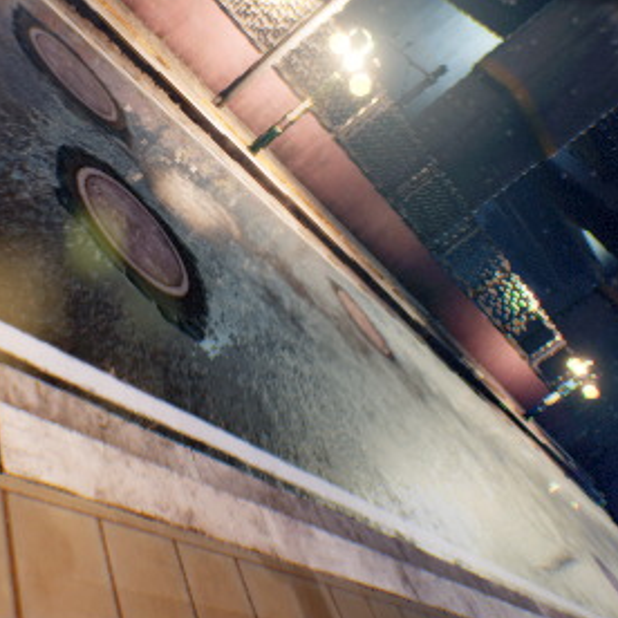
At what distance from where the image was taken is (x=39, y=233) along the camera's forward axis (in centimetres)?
328

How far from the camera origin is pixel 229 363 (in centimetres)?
448

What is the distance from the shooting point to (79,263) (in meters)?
3.48

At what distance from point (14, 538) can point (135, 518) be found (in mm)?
529

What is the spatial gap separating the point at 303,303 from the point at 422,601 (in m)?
3.88

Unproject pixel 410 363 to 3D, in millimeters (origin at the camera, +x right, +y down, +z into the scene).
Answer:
(1444, 699, 11535)

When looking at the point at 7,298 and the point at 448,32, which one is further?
the point at 448,32

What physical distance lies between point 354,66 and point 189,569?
9207mm

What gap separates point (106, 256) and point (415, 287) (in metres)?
14.4

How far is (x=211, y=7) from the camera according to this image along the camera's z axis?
10.0 meters

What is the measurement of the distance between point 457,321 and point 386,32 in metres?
12.1

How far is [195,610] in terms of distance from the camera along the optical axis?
2.25 m

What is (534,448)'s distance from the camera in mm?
20789

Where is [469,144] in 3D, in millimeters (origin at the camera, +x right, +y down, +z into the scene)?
(3763, -4062, 17474)

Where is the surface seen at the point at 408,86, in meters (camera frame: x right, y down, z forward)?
(3.91, -9.01, 28.27)

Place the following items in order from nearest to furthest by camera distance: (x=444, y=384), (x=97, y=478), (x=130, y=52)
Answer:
(x=97, y=478), (x=130, y=52), (x=444, y=384)

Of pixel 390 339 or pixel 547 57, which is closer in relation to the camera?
pixel 390 339

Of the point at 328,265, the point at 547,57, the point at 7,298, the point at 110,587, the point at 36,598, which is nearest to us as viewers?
the point at 36,598

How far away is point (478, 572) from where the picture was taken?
21.4ft

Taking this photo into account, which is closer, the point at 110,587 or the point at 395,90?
the point at 110,587

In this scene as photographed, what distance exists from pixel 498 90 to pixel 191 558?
16456 mm

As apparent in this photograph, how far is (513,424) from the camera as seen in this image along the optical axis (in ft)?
67.2

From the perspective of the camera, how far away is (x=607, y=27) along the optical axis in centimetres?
1652
